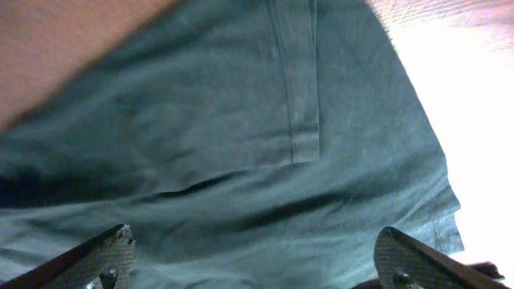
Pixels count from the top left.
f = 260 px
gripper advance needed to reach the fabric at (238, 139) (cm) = 14.0
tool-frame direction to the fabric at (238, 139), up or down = down
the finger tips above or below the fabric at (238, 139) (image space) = below
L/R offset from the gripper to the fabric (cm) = left 1.6
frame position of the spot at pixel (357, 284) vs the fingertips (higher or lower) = lower
